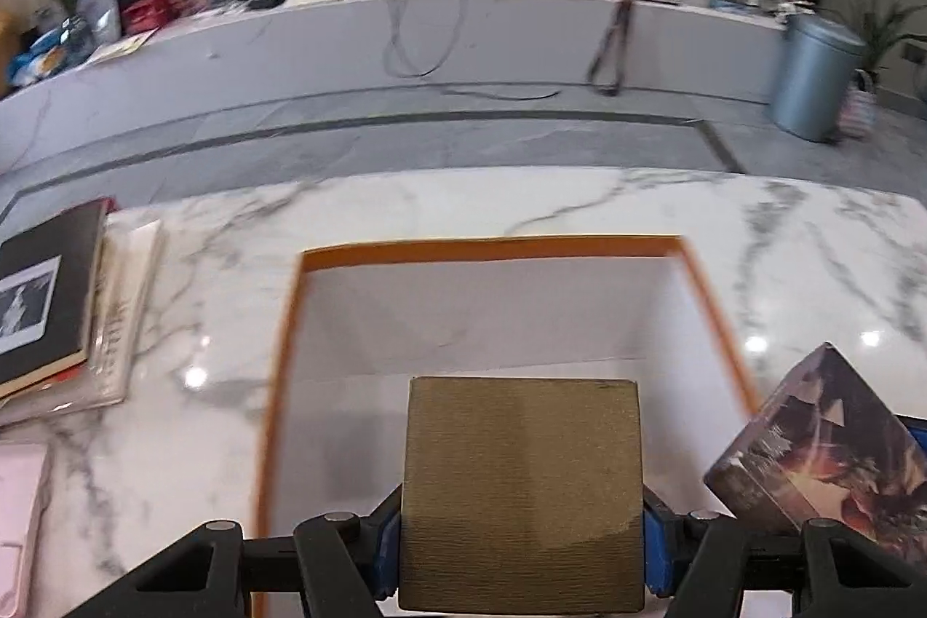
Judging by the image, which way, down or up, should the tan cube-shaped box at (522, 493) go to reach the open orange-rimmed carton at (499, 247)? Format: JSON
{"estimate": "up"}
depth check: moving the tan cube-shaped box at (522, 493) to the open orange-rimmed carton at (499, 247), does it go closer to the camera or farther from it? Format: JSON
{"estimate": "farther"}
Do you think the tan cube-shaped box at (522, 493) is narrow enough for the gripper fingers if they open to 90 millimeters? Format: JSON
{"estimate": true}
